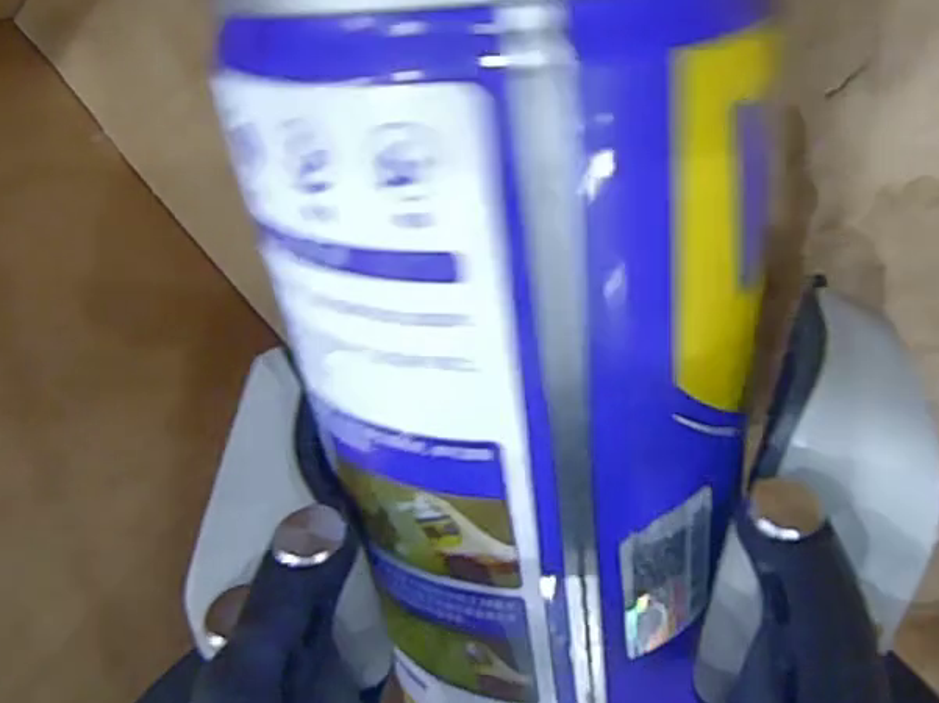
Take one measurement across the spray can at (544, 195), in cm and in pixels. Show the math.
Actual span ≈ 5.5 cm
Endpoints: (244, 195), (767, 195)
Span in pixels = 767 − 244 = 523 px
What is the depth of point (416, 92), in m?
0.062
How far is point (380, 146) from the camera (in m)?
0.065
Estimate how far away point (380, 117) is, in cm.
6.4
